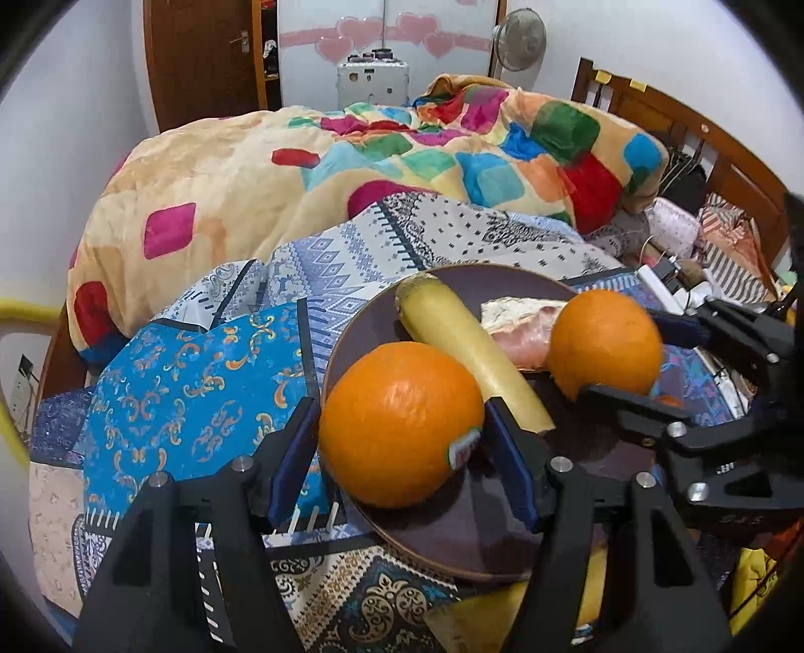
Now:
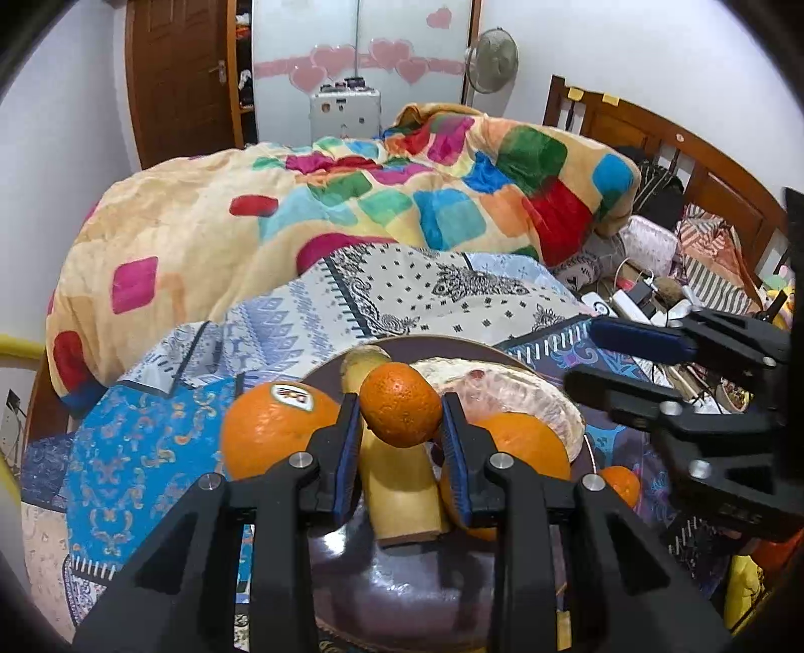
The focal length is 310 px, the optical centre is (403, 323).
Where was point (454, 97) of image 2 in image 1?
[482, 72]
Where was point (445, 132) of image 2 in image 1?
[479, 102]
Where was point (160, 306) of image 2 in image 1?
[198, 249]
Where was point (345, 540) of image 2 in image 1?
hidden
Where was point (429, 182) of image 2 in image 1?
[469, 145]
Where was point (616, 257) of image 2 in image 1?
[642, 234]
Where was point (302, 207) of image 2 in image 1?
[348, 157]
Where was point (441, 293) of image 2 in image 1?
[492, 240]
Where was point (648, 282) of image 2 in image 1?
[672, 260]
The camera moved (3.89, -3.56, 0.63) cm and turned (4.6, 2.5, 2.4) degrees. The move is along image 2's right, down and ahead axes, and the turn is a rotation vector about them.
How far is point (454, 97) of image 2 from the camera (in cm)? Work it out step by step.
In image 1: (482, 72)
Lens distortion: too large to triangulate
Estimated depth ~ 165.2 cm
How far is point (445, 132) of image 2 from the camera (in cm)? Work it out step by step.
In image 1: (479, 102)
Lens distortion: too large to triangulate
Estimated depth ~ 70.6 cm
